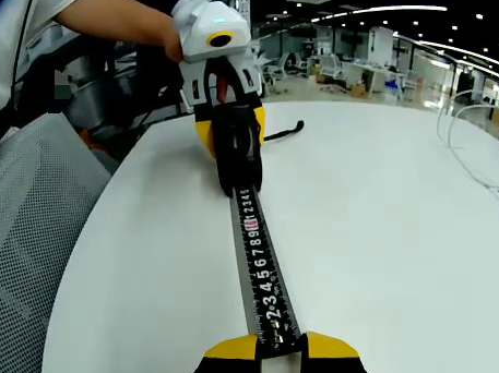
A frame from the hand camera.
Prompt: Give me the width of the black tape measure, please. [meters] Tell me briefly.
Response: Roughly 0.028 meters.

